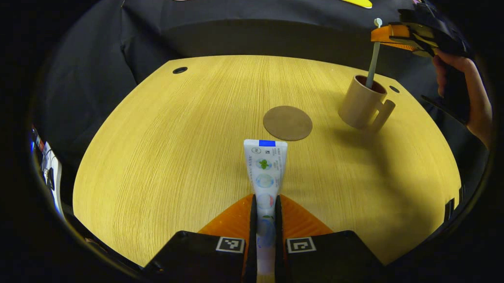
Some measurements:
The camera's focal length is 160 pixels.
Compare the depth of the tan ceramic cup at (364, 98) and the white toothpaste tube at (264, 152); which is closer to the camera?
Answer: the white toothpaste tube
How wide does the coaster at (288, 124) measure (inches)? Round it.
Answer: 3 inches
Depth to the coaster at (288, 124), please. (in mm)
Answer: 270 millimetres
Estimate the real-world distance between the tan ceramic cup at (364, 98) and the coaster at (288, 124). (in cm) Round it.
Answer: 15 centimetres
